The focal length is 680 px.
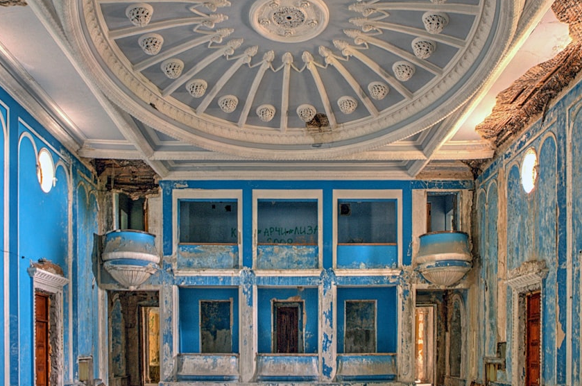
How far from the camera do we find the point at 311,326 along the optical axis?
55.6 ft

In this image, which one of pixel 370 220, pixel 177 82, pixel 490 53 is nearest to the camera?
pixel 490 53

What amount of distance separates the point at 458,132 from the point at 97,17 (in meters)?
7.92

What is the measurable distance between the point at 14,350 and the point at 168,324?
5.80m

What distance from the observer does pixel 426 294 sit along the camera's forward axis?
20.0 m

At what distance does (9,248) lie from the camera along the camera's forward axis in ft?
35.4

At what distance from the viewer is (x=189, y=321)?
16999 mm

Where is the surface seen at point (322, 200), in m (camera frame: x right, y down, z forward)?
(0.79, 0.20, 16.94)

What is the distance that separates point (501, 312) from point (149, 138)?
819 cm

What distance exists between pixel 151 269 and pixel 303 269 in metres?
3.64

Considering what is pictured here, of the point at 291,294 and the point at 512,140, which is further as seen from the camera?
the point at 291,294

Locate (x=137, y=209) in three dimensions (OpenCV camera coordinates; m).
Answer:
(-4.48, 0.48, 19.91)

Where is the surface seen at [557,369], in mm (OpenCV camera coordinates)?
(4273, 2832, 10939)

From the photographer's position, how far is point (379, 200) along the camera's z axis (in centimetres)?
1710

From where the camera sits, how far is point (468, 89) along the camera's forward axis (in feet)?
36.5

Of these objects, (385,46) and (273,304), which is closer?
(385,46)

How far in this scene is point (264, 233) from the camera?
17.6m

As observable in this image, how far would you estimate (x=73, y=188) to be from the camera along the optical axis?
14.7 meters

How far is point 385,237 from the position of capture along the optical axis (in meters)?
17.8

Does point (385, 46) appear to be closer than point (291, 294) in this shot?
Yes

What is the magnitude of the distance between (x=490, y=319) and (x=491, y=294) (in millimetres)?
546

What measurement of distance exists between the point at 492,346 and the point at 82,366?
29.1ft

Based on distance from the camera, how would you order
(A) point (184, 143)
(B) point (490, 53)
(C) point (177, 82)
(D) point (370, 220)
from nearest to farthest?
(B) point (490, 53) < (C) point (177, 82) < (A) point (184, 143) < (D) point (370, 220)
